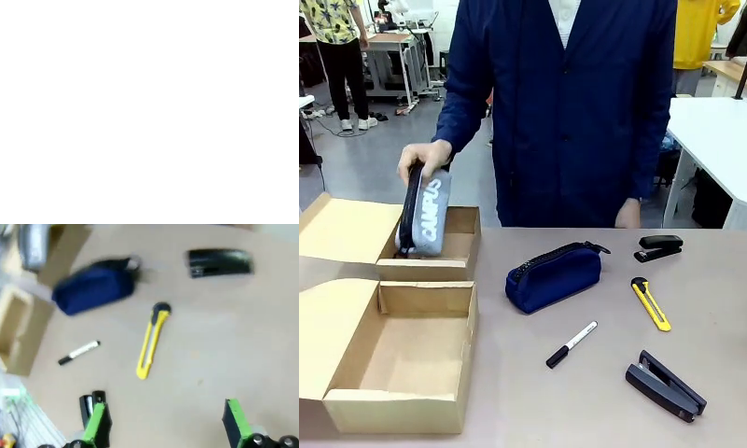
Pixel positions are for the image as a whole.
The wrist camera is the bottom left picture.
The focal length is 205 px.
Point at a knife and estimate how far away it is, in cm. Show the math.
Location: (152, 340)
Endpoints: (137, 376), (165, 302)
Size in the image = sqrt((165 - 137)**2 + (376 - 302)**2) = 79 px
Real size ~ 14.8 cm
Depth = focal length * real size / size in the image = 205 * 14.8 / 79 = 38.4 cm
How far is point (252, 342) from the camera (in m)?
0.307
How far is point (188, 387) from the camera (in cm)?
34.2
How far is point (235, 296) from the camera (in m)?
0.329
